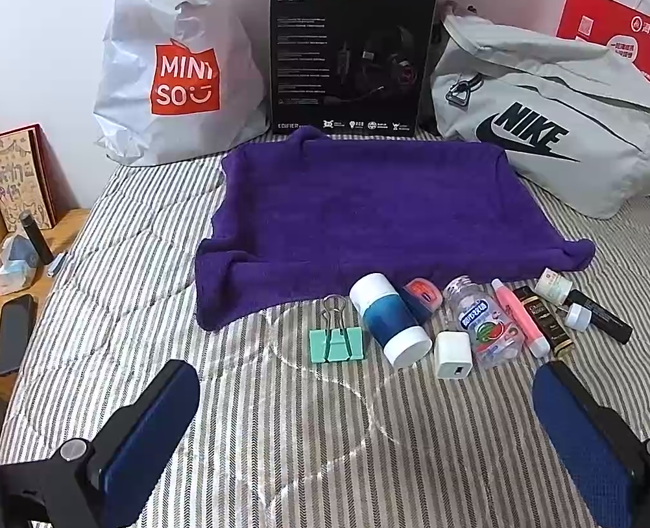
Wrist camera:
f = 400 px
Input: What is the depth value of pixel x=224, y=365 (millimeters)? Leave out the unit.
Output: 309
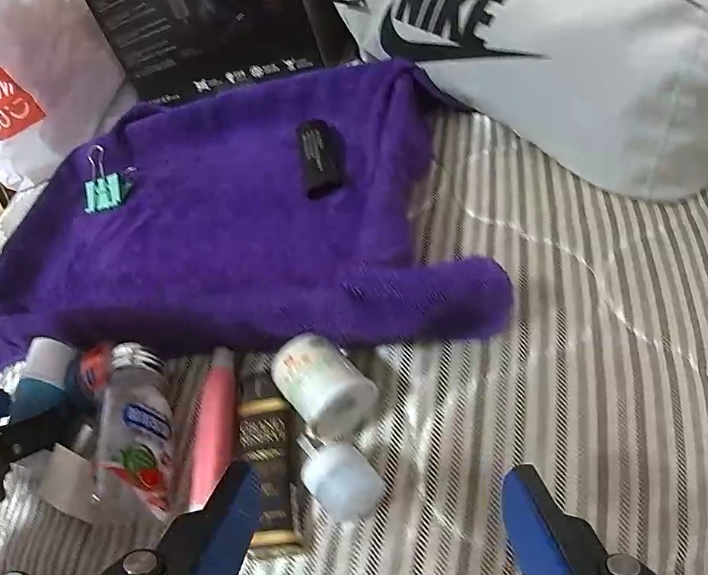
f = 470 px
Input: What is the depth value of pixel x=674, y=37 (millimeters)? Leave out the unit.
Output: 136
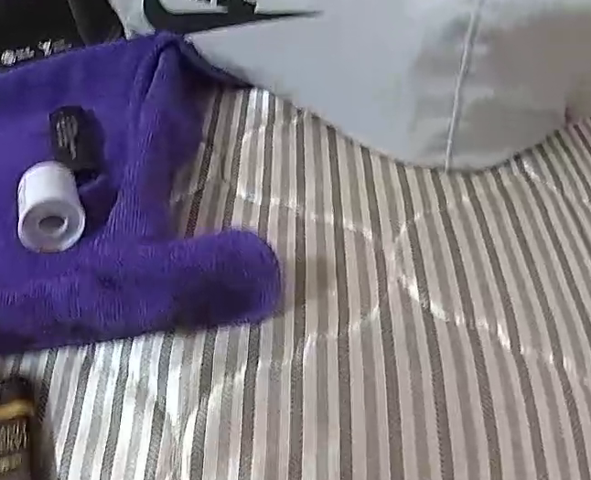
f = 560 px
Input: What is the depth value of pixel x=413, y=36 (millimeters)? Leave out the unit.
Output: 217
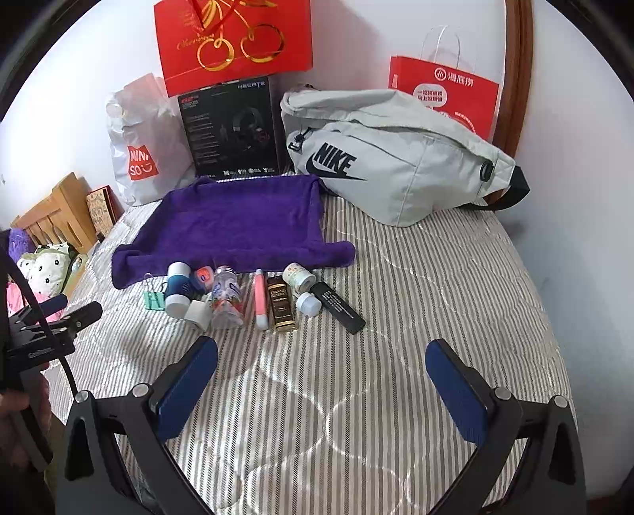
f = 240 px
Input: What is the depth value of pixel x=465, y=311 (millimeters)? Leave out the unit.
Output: 277
